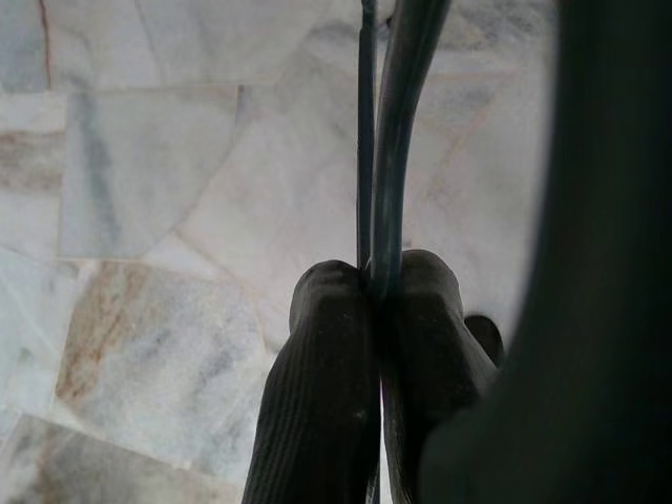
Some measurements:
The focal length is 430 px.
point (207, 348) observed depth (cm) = 73.1
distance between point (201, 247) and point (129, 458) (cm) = 39.7
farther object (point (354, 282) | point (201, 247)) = point (201, 247)
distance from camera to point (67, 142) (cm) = 81.5
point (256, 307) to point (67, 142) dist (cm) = 49.9
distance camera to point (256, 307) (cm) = 71.7
